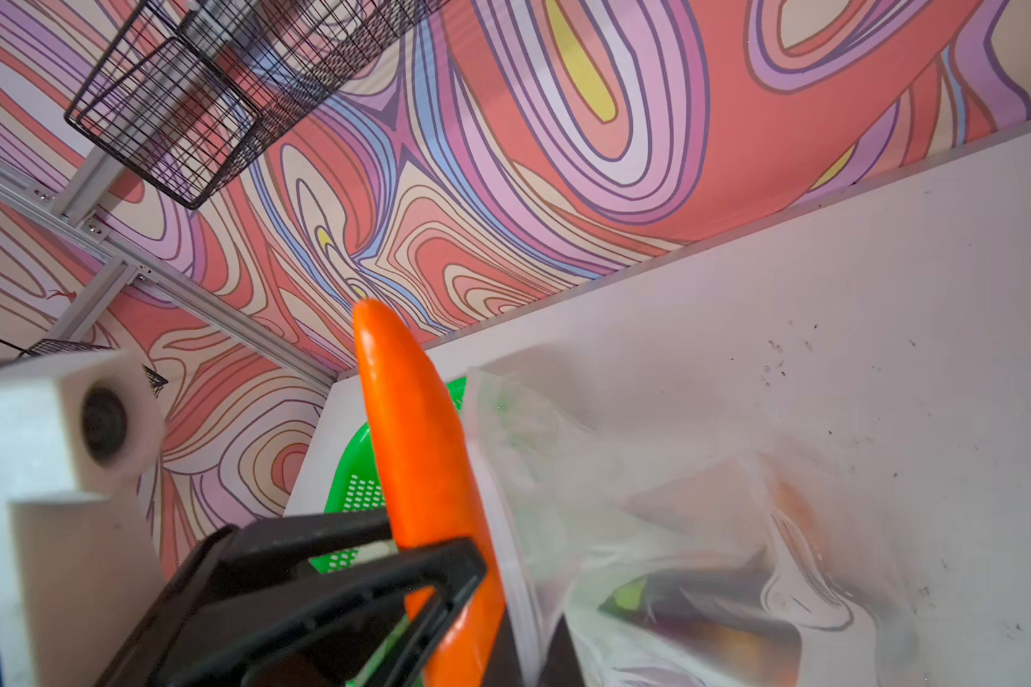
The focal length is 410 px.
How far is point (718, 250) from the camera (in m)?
0.513
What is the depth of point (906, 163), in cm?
45.0
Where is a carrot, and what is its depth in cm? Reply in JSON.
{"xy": [418, 441], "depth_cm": 13.1}
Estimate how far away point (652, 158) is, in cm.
48.5
